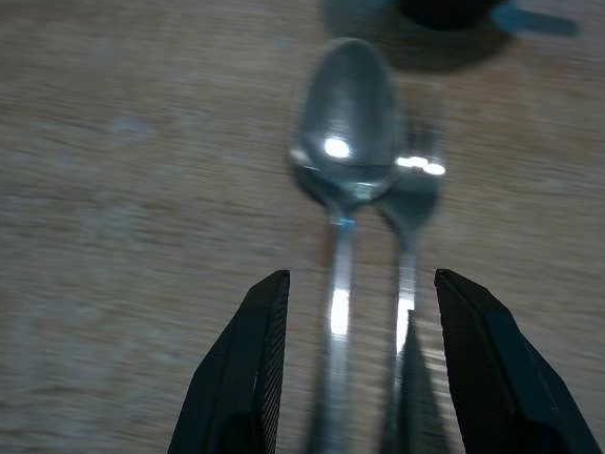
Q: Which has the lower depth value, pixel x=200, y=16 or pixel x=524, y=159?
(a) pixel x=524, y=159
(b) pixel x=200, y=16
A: (a) pixel x=524, y=159
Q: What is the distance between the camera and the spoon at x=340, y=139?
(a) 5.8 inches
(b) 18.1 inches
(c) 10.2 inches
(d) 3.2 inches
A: (a) 5.8 inches
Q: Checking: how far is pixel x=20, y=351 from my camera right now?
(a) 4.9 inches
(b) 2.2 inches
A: (a) 4.9 inches
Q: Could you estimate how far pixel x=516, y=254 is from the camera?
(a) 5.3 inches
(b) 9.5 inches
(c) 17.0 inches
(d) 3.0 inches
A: (a) 5.3 inches
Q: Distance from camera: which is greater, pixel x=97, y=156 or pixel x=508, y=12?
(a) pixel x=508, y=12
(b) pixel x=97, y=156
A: (a) pixel x=508, y=12
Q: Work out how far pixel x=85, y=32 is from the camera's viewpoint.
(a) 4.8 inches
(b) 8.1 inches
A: (b) 8.1 inches
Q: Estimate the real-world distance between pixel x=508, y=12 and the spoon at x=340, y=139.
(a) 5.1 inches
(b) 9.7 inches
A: (a) 5.1 inches
